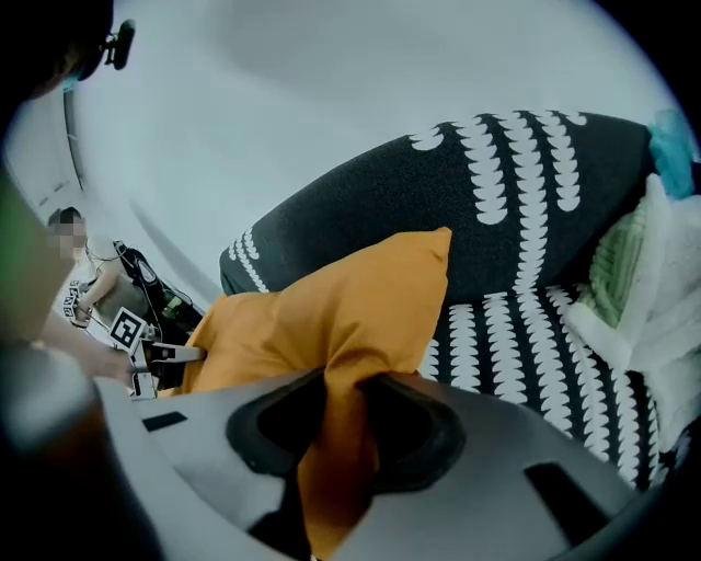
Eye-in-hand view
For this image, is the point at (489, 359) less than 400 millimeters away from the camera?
Yes.
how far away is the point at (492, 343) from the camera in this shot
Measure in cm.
21.3 centimeters.
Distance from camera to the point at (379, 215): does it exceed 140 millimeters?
Yes.
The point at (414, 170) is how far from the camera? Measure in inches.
7.9 inches.
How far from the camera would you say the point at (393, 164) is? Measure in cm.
21.0 centimeters.
